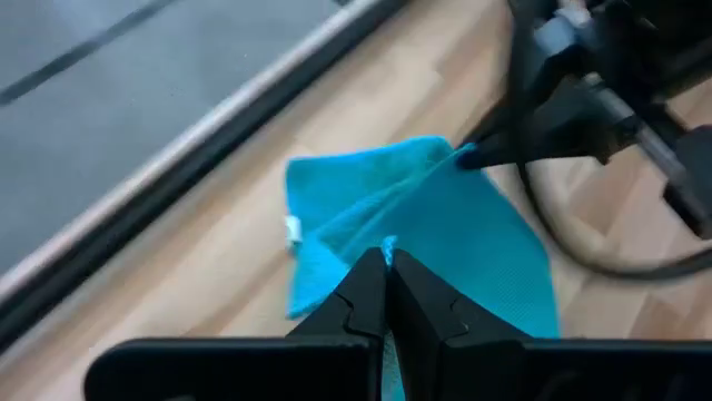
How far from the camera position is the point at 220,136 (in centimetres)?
29.3

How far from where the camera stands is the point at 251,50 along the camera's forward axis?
1.461 metres

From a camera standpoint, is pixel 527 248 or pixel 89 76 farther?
pixel 89 76

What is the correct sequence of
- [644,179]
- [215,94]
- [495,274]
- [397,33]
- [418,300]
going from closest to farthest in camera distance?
1. [418,300]
2. [495,274]
3. [644,179]
4. [397,33]
5. [215,94]

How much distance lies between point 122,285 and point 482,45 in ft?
1.258

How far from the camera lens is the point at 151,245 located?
0.264m

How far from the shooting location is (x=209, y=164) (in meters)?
0.288

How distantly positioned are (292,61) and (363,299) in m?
0.302

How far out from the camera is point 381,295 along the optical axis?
0.240 feet

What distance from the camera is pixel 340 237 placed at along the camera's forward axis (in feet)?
0.873

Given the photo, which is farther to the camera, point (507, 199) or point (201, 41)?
point (201, 41)

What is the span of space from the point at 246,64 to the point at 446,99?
4.277 ft

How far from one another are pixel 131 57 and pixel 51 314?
151.9cm

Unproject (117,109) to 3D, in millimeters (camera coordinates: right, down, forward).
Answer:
(-893, -348, 1321)

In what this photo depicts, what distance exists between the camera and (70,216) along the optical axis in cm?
115.4

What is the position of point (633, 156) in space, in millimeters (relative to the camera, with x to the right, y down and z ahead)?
(249, -43, 322)

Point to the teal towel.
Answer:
(387, 245)

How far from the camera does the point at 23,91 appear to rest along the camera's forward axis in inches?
52.35
